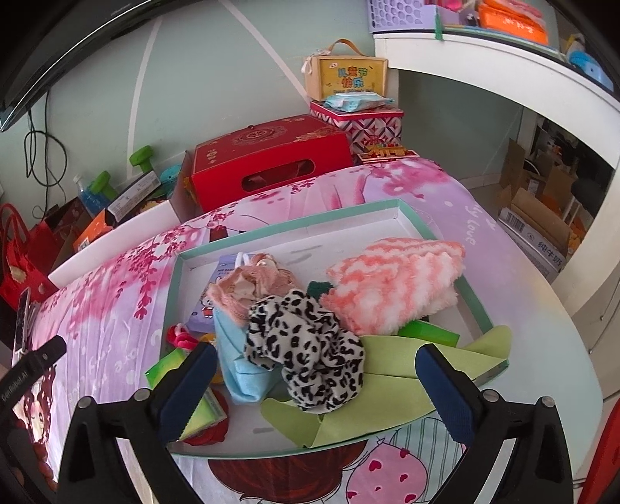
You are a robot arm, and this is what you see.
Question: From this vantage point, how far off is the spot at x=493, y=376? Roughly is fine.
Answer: approx. 13 centimeters

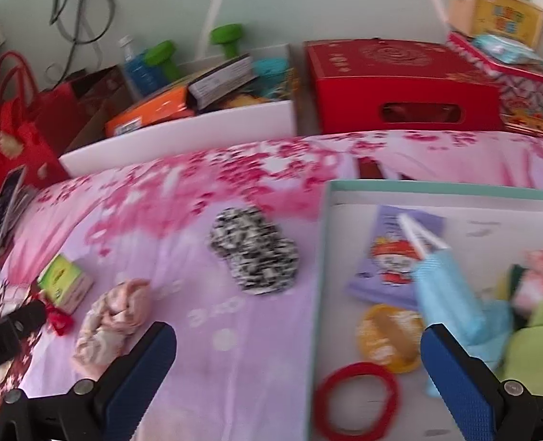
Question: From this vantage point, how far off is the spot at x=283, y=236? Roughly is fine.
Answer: approx. 27 centimeters

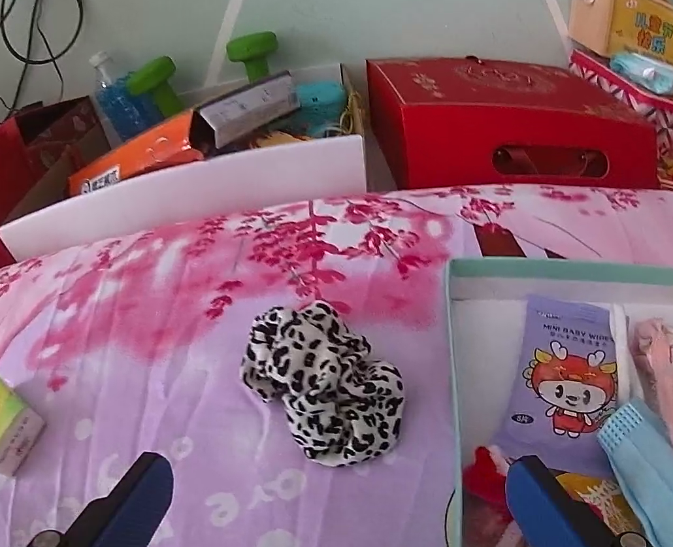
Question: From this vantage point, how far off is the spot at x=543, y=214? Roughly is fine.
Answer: approx. 28 centimeters

